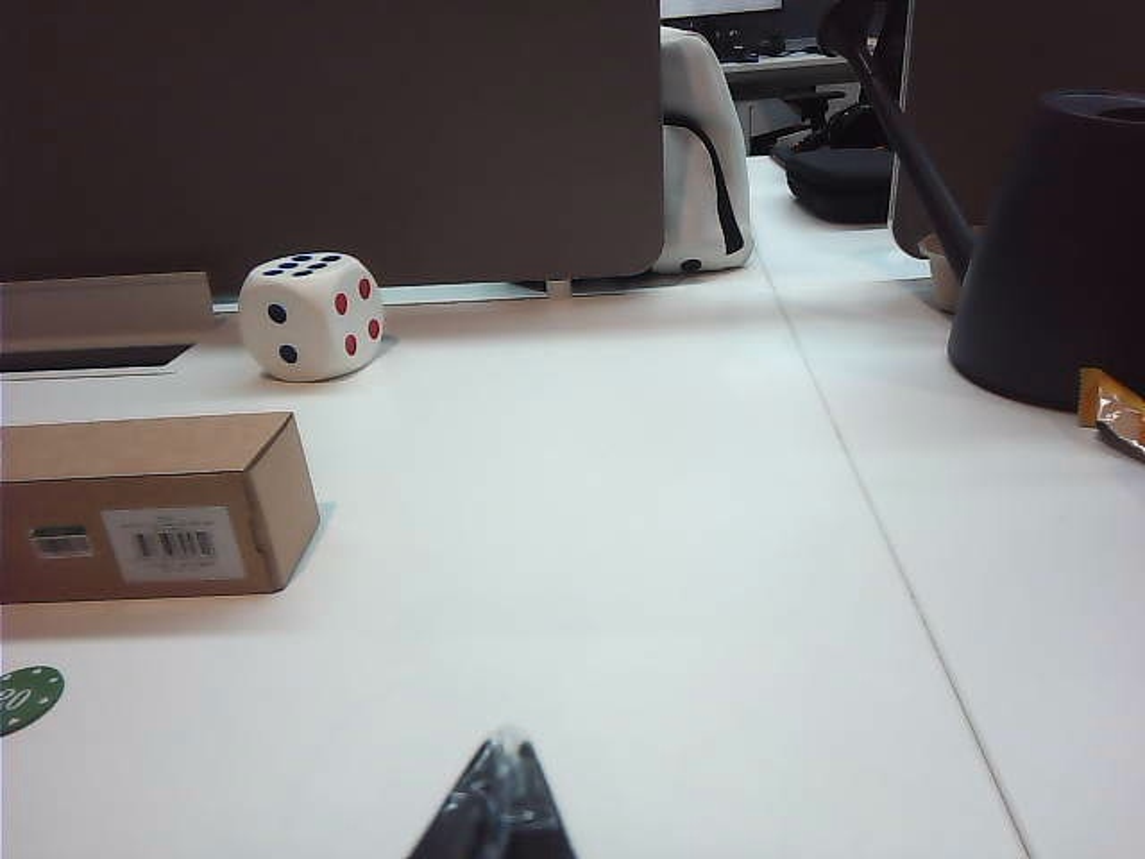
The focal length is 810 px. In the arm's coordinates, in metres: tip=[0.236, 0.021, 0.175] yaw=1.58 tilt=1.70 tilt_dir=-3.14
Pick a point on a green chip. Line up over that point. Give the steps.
Green chip: pixel (27, 695)
Where the gripper would land: below the image
Gap right in the image ≈ -0.238 m
Gap up in the image ≈ 0.185 m
Image right, in the arm's axes = (cos(yaw), sin(yaw)) = (cos(1.58), sin(1.58)) = (-0.009, 1.000)
Image up, in the arm's axes = (-sin(yaw), cos(yaw)) = (-1.000, -0.009)
Move = gap right × image right + gap up × image up = -0.238 × (-0.009, 1.000) + 0.185 × (-1.000, -0.009) = (-0.183, -0.240) m
Target = tip + move = (0.236, 0.021) + (-0.183, -0.240) = (0.053, -0.219) m
Distance to move = √((-0.183)² + (-0.240)²) = 0.302 m
Lined up to begin with (within 0.02 m)? 0.302 ≥ 0.02, so no
